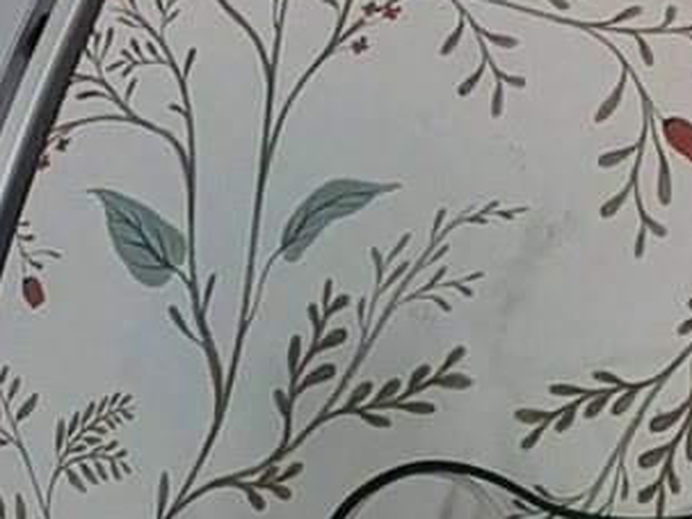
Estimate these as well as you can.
Q1. Where along the depth axis is the point at (400,51), counting from the camera? Measure in inches. Answer in JSON.
A1. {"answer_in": 6.9}

Q2. How much distance separates the camera from the point at (610,248)? Measure in inches. Answer in JSON.
A2. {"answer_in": 6.0}

Q3. I need to know if the point at (446,88) is closer than 5 inches to the camera. Answer in JSON.
A3. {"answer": false}

Q4. Which one is farther, camera-wise: the point at (295,104) or the point at (423,426)? Answer in JSON.
A4. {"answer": "point at (295,104)"}

Q5. Estimate how far from the lens the point at (359,328) is. Measure in inches. Answer in JSON.
A5. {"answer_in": 6.3}

Q6. I'd like the distance from the camera to the point at (172,401). Measure in inches. Answer in JSON.
A6. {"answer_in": 6.6}

